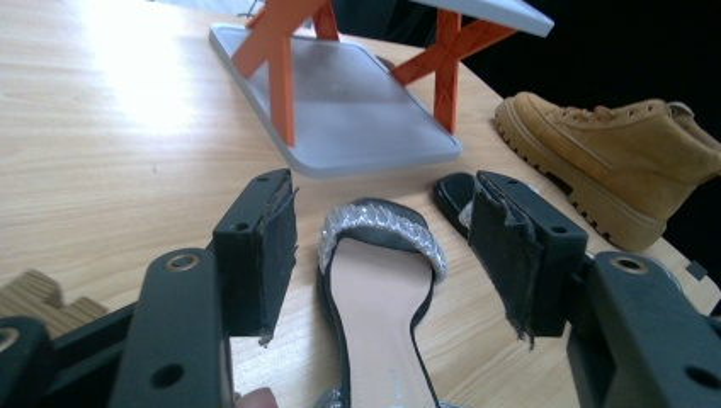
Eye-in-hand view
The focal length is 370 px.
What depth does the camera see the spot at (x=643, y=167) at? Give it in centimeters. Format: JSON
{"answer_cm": 41.7}

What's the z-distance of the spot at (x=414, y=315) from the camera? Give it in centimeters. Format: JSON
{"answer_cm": 24.3}

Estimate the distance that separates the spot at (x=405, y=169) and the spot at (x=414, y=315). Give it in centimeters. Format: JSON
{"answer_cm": 19.0}

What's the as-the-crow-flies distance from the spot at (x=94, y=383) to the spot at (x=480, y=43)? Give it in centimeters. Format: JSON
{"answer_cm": 45.5}

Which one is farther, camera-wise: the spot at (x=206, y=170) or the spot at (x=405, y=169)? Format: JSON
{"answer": "spot at (x=405, y=169)"}

